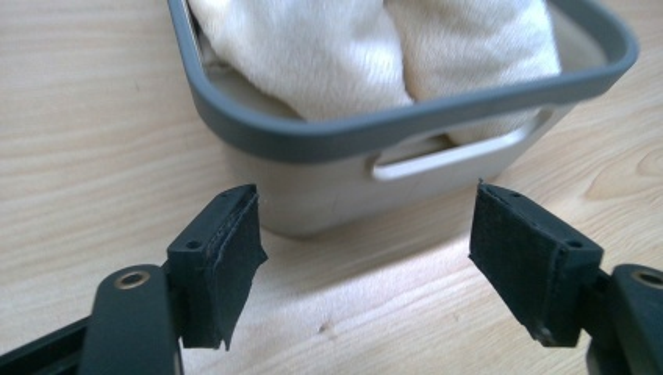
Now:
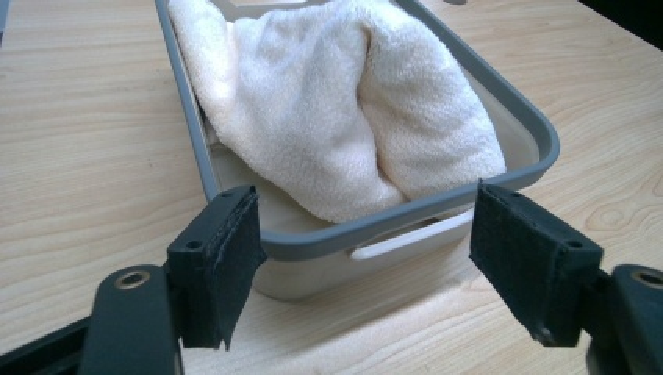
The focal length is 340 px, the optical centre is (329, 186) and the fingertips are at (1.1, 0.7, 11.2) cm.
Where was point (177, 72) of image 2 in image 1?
out of view
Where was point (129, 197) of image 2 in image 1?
[112, 121]
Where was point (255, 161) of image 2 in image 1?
[256, 69]
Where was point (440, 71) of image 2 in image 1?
out of view
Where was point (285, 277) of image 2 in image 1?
[289, 198]
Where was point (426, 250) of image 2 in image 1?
[456, 185]
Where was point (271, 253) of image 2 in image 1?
[273, 154]
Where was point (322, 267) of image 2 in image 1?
[336, 188]
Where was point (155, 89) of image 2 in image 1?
[144, 8]
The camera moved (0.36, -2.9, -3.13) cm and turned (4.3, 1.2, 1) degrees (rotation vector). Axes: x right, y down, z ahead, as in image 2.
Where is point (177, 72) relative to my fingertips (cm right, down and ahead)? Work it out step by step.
In image 1: out of view, so can't triangulate
Estimated depth ≈ 17.7 cm
Right of the camera = (x − centre x) × depth / focal length = (177 − 329) × 17.7 / 340 = -7.9 cm
Down from the camera = (y − centre y) × depth / focal length = (72 − 186) × 17.7 / 340 = -5.9 cm
Offset = (right, down, depth) − fingertips = (-7.9, -5.9, 17.7) − (1.1, 0.7, 11.2) = (-9.0, -6.6, 6.5) cm
Between the fingers? no
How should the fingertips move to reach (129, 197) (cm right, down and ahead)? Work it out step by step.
In image 1: (112, 121)
Lens distortion: small
Corrected for the turn = (112, 121) rotated by (-4.3, -1.2, -1) degrees = (103, 150)
Disparity in y = 150 − 197 = -47 px
Pixels from centre = 150 − 186 = -36 px
Depth = (focal length × move down − pixels from centre × move ahead) / disparity = (340 × (-2.9) − (-36) × (-3.13)) / (-47) = (-986 − 112.68) / (-47) = -1098.68 / (-47) = 23.4 cm
Right of the camera ≈ -14.0 cm
Down from the camera ≈ 0.8 cm
Offset = (right, down, depth) − fingertips = (-14.0, 0.8, 23.4) − (1.1, 0.7, 11.2) = (-15.1, 0.1, 12.2) cm
Between the fingers? no
